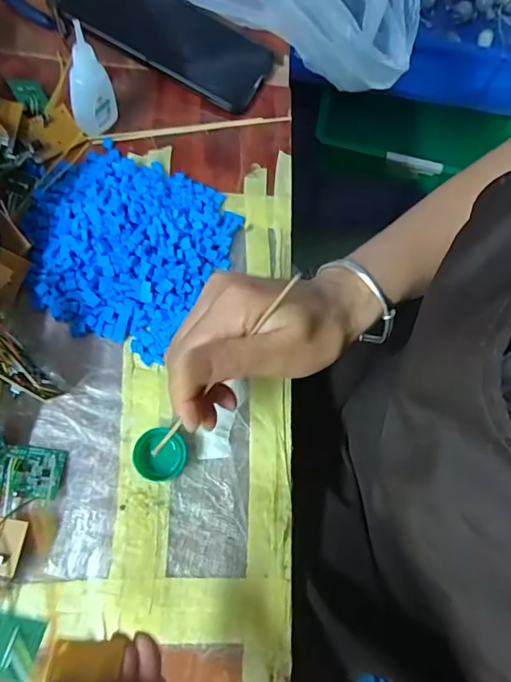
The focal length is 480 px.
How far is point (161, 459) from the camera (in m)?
0.30
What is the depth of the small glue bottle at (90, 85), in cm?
35.3
